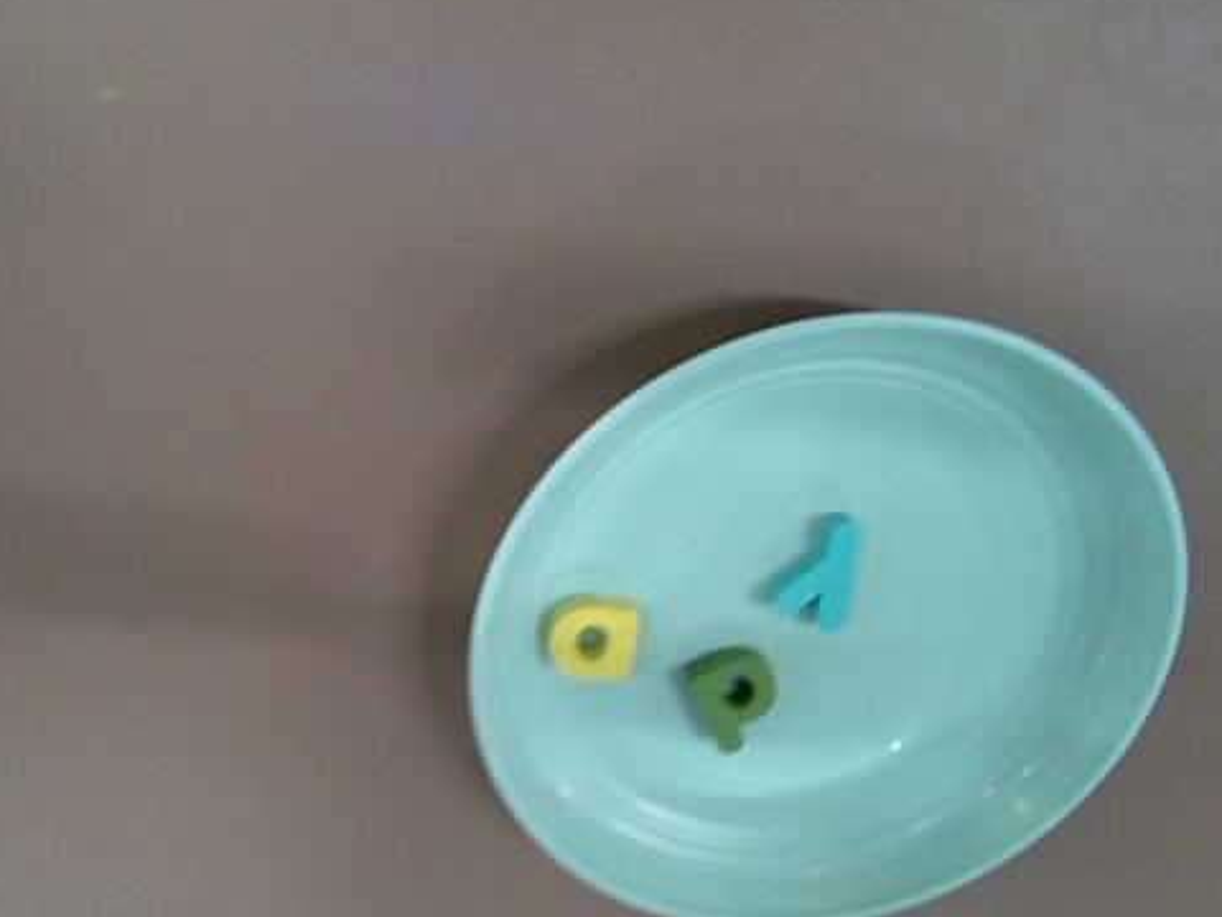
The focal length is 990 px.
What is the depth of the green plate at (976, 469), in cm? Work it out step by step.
Real size: about 19.6 cm
Opposite edges: (496, 788), (1159, 456)
Apparent size = sqrt((1159 - 496)^2 + (788 - 456)^2) = 741 px
Depth = focal length * real size / apparent size = 990 * 19.6 / 741 = 26.2 cm
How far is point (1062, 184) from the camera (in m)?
0.241
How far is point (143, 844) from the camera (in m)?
0.331
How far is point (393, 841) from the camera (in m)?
0.333
